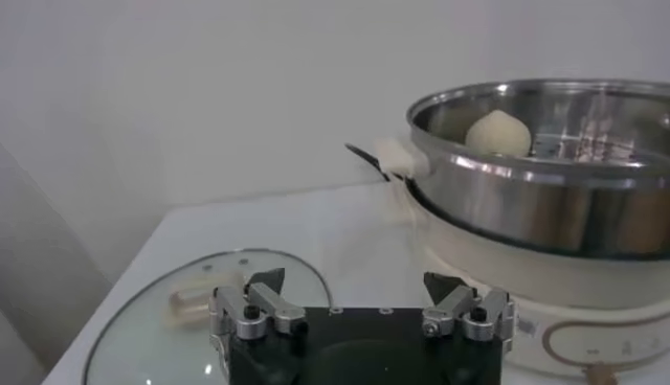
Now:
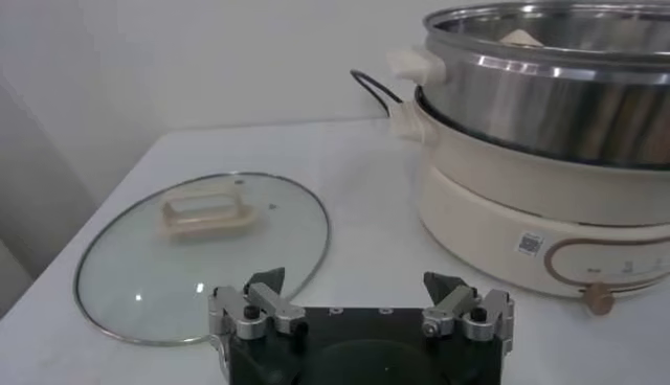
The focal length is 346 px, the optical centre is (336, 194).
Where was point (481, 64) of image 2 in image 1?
[459, 163]
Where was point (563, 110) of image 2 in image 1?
[539, 208]
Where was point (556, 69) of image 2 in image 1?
[528, 173]
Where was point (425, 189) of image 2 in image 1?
[422, 267]
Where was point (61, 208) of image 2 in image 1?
[70, 285]
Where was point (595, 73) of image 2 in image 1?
[563, 178]
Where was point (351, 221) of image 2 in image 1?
[353, 297]
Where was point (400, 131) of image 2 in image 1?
[392, 216]
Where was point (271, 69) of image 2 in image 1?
[271, 144]
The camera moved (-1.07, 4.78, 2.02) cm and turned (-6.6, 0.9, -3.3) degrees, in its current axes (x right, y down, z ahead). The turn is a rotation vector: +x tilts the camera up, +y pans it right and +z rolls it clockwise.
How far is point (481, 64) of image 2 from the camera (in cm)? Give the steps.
In image 1: (459, 163)
Lens distortion: small
With the camera's turn undone = (459, 163) rotated by (6.6, -0.9, 3.3) degrees = (458, 130)
Shift in y = 130 - 64 = 66 px
Pixels from centre = 130 - 194 = -64 px
Depth = (focal length * move down - pixels from centre * move ahead) / shift = (346 * 4.78 - (-64) * 2.02) / 66 = (1653.88 - (-129.28)) / 66 = 1783.16 / 66 = 27.0 cm
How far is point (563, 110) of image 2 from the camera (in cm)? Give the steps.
In image 1: (539, 208)
Lens distortion: small
With the camera's turn undone = (539, 208) rotated by (6.6, -0.9, 3.3) degrees = (532, 180)
Shift in y = 180 - 110 = 70 px
Pixels from centre = 180 - 194 = -14 px
Depth = (focal length * move down - pixels from centre * move ahead) / shift = (346 * 4.78 - (-14) * 2.02) / 70 = (1653.88 - (-28.28)) / 70 = 1682.16 / 70 = 24.0 cm
